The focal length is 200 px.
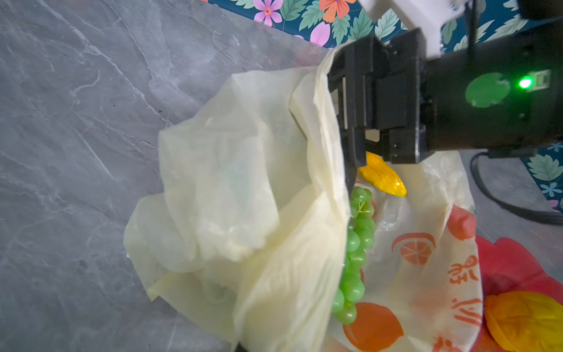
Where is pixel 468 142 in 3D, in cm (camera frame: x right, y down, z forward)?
(10.6, -1.8, 10.5)

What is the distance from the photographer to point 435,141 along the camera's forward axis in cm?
11.3

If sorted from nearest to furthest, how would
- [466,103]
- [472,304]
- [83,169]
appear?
[466,103] < [472,304] < [83,169]

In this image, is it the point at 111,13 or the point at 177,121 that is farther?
the point at 111,13

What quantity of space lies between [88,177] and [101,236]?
0.054 metres

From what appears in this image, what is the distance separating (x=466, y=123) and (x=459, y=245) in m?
0.133

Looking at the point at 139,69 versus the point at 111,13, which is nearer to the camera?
the point at 139,69

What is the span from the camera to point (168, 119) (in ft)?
0.743

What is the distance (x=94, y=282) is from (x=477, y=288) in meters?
0.295

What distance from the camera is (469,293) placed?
153 millimetres

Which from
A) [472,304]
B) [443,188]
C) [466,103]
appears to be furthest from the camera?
[443,188]

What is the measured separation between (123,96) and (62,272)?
0.170 m

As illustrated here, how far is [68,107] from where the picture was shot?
0.197 metres

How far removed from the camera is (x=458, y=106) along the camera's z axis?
0.333ft

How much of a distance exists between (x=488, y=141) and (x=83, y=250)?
27.4cm

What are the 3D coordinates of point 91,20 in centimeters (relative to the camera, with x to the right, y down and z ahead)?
(-22.9, -19.0, 25.2)

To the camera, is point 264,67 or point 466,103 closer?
point 466,103

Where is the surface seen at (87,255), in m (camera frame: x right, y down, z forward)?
(-0.144, 0.057, 0.155)

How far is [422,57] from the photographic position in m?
0.105

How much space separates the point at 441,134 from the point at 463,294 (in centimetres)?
13.0

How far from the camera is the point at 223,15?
0.347 meters

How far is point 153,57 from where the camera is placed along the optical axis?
10.16 inches

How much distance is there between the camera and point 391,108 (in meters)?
0.104
